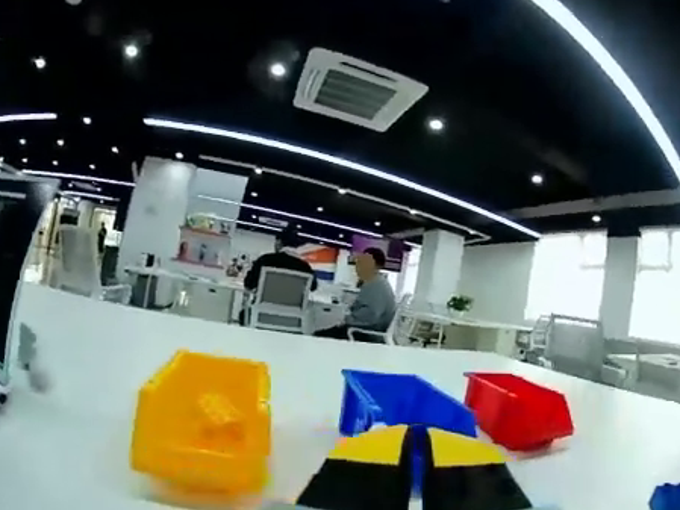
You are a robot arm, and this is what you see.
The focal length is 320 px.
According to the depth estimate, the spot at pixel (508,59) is 185 cm from the camera.
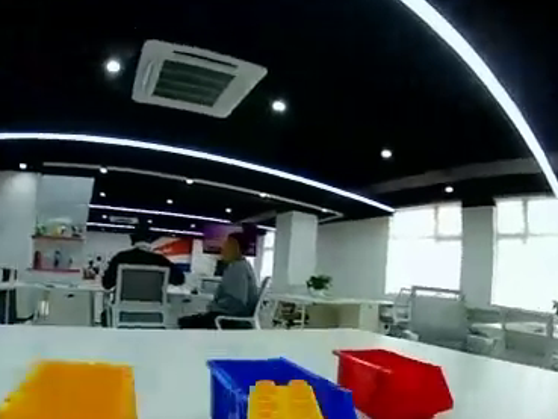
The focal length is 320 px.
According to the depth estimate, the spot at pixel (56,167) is 420 cm from the camera.
